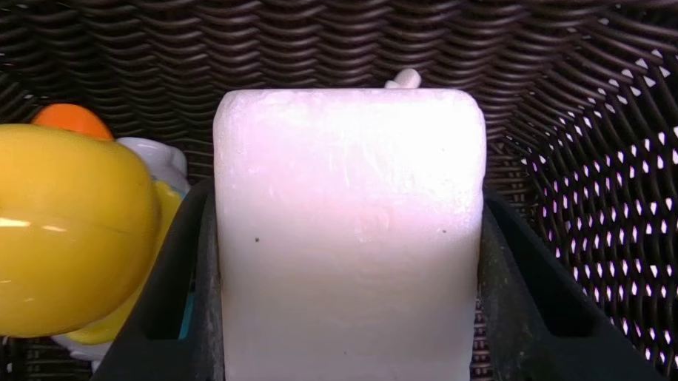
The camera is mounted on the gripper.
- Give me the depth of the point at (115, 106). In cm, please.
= 19.9
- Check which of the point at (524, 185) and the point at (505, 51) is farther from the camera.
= point at (524, 185)
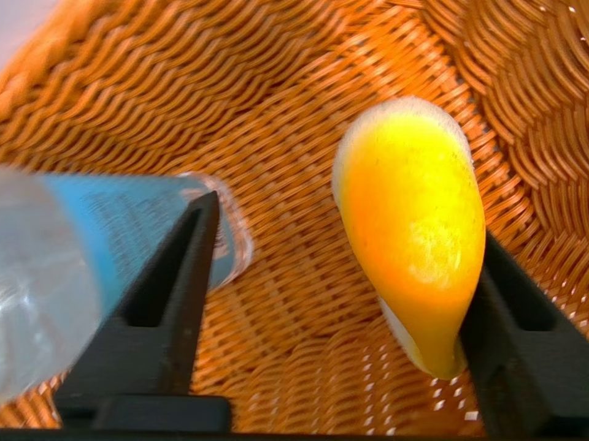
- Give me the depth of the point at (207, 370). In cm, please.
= 21.9
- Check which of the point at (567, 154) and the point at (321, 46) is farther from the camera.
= point at (321, 46)
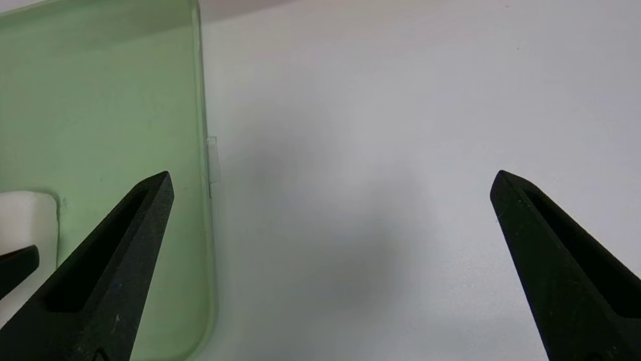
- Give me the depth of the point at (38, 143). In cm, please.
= 29.0
